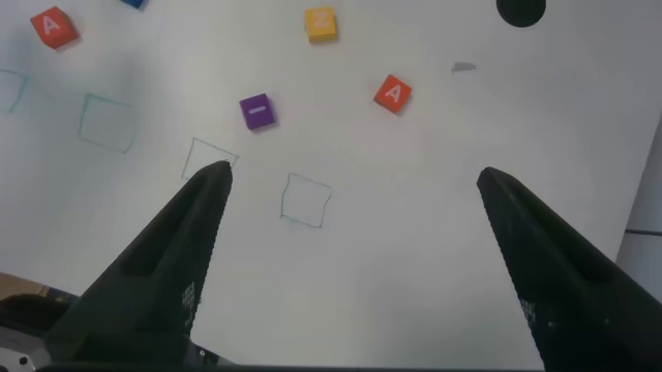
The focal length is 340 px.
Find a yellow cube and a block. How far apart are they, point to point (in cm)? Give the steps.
Yellow cube: pixel (321, 19), depth ≈ 35.8 cm
Block: pixel (52, 22), depth ≈ 34.4 cm
Offset in the image plane ≈ 27.8 cm
Depth offset = 35.8 − 34.4 = 1.4 cm
Straight-line distance = √(offset in the image plane² + depth offset²) = √(27.8² + 1.4²) = 27.8 cm
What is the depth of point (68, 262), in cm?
35.6
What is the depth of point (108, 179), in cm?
36.0
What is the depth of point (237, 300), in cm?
36.4
